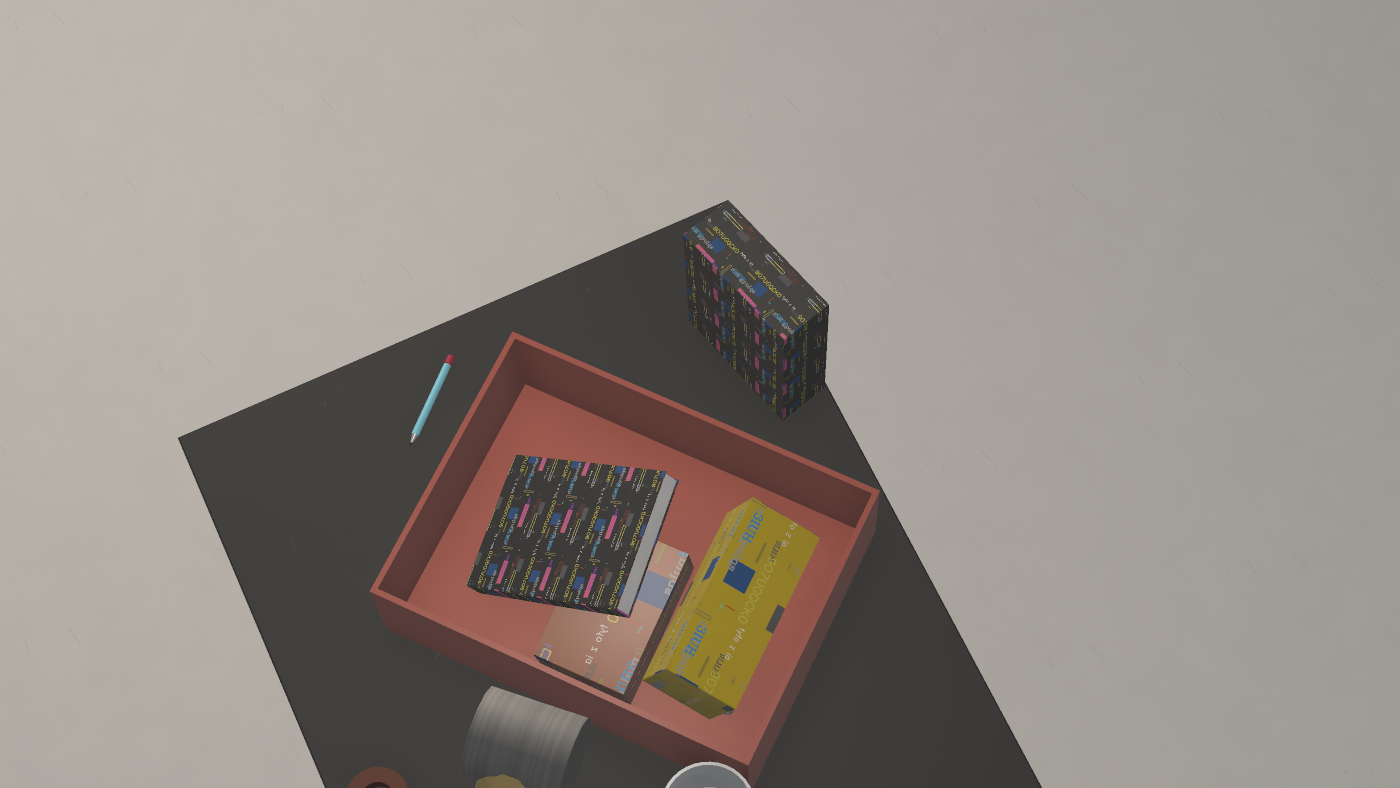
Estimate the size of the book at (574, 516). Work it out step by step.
Physical size ≈ 14.9 cm
Edges: (560, 606), (584, 462)
Size in pixels = √((584 - 560)² + (606 - 462)²) = 146 px
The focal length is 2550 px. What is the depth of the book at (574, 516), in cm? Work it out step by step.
Distance = focal length × physical size / size in pixels = 2550 × 14.9 / 146 = 260.2 cm
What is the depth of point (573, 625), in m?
2.453
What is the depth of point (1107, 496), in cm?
357.0
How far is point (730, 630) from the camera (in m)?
2.383
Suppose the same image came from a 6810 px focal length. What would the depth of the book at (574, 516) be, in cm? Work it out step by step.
Distance = focal length × physical size / size in pixels = 6810 × 14.9 / 146 = 695.0 cm
